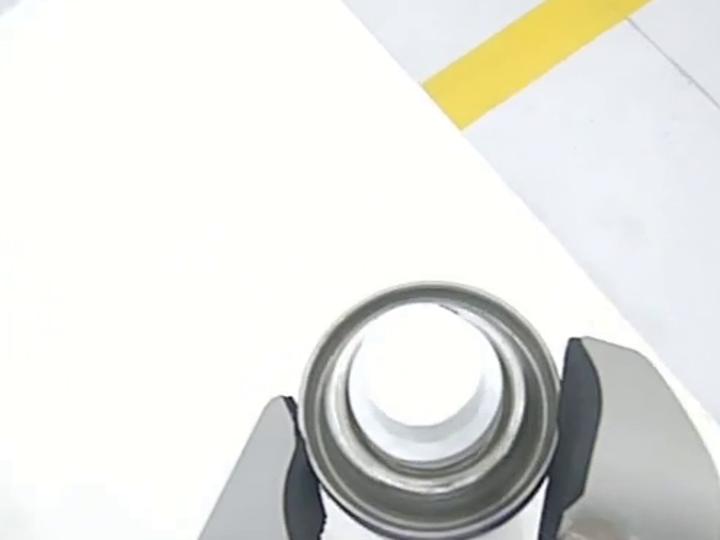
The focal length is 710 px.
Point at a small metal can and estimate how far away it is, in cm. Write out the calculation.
Location: (429, 390)
Edges: (301, 406), (555, 420)
Span in pixels = sqrt((555 - 301)^2 + (420 - 406)^2) = 254 px
Actual span: about 4.1 cm
Distance from the camera = focal length * actual span / span in pixels = 710 * 4.1 / 254 = 11.5 cm
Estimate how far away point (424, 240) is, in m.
0.245
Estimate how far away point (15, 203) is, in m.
0.263
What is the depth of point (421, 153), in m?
0.252
